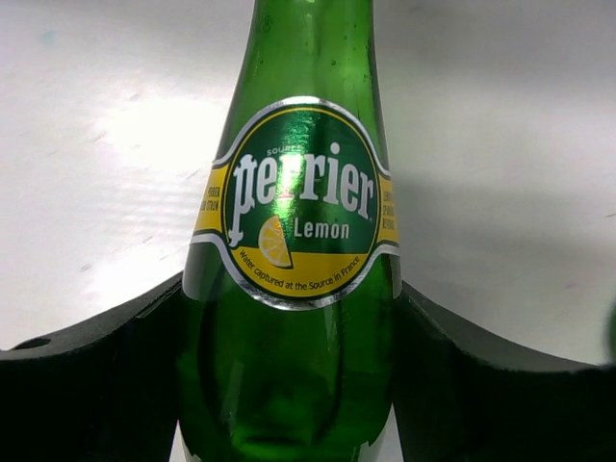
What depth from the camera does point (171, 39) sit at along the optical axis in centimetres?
14.9

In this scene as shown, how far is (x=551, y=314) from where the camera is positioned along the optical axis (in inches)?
6.53

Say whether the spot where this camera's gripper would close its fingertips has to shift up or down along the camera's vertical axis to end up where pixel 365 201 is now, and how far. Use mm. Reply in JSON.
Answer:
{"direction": "up", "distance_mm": 25}

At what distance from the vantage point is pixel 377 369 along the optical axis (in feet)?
0.300

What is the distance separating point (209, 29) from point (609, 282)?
0.202m

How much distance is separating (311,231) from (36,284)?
0.139 meters

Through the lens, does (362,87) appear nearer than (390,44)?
Yes

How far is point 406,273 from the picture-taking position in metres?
0.162

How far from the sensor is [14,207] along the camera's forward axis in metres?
0.155

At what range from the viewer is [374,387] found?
91 mm

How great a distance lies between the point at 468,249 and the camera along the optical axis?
0.162 metres

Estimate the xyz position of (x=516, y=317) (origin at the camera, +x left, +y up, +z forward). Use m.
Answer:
(-0.093, -0.037, 0.166)

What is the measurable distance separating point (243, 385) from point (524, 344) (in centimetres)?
14.0

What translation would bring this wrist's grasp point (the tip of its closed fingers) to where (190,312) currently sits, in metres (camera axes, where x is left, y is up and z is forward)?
(0.024, -0.003, -0.052)

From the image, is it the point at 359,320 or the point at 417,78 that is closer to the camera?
the point at 359,320

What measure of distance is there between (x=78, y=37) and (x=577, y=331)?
0.805 feet

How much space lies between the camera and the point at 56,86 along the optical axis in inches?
5.91

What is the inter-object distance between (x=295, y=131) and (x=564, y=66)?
0.134 metres

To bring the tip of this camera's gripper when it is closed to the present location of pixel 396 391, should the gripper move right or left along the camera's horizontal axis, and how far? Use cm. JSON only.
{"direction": "right", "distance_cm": 3.2}

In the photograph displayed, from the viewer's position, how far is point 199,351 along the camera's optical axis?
0.091 meters

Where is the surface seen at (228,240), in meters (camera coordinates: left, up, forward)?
(0.018, -0.002, 0.089)

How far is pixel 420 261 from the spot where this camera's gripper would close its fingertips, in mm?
56

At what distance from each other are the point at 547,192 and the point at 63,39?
20.8cm

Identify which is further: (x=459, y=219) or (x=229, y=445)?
(x=459, y=219)

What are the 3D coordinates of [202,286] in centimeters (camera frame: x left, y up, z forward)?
(2.6, -1.3, 9.4)
